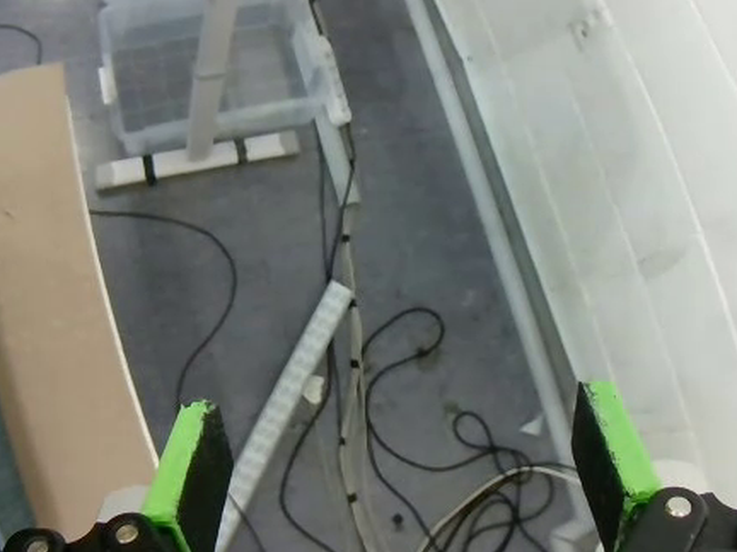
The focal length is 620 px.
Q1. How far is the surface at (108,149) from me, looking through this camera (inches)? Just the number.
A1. 54.4

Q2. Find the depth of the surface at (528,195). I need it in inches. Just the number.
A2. 60.8

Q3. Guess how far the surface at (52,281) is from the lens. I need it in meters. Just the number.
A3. 0.483

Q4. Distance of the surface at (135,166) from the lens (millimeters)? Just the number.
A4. 1357

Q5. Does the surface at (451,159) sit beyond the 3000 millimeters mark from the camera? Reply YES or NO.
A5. NO

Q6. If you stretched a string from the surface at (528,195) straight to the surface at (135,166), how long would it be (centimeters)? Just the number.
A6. 97.3

